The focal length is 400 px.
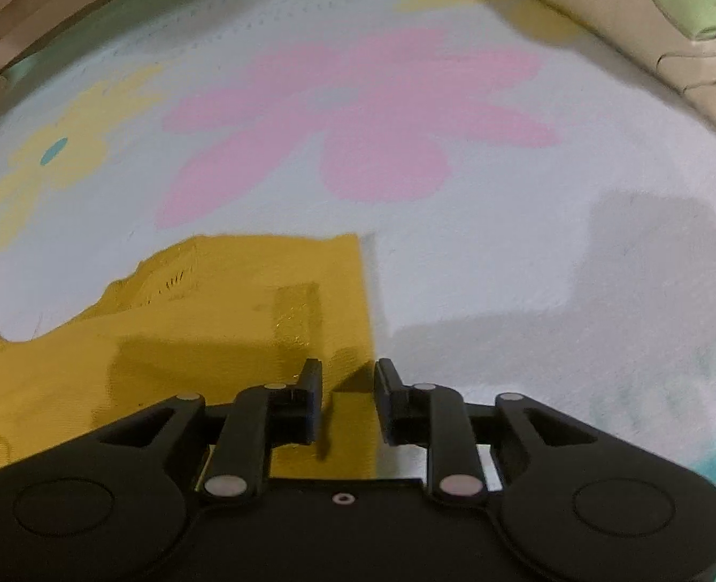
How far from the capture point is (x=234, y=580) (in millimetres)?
38

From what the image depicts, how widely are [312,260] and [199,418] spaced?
10.6 cm

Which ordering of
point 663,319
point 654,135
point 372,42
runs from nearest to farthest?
point 663,319
point 654,135
point 372,42

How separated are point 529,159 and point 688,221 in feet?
0.332

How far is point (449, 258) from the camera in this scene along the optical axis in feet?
0.592

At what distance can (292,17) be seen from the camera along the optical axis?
339 mm

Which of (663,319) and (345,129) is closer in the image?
(663,319)

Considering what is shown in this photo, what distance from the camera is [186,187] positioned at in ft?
0.794

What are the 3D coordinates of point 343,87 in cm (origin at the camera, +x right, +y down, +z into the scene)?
(-1.0, -14.6, 25.9)

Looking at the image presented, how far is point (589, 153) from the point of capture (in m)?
0.192

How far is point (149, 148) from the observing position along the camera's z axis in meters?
0.276

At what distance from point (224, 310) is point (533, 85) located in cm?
23.9

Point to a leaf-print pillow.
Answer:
(662, 23)

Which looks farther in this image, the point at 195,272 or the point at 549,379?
the point at 195,272

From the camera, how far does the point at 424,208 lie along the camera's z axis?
0.196 metres

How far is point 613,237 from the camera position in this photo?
0.550ft

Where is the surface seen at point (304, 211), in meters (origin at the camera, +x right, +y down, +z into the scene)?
(-0.029, -0.043, 0.210)

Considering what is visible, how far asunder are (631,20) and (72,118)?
56.8 centimetres
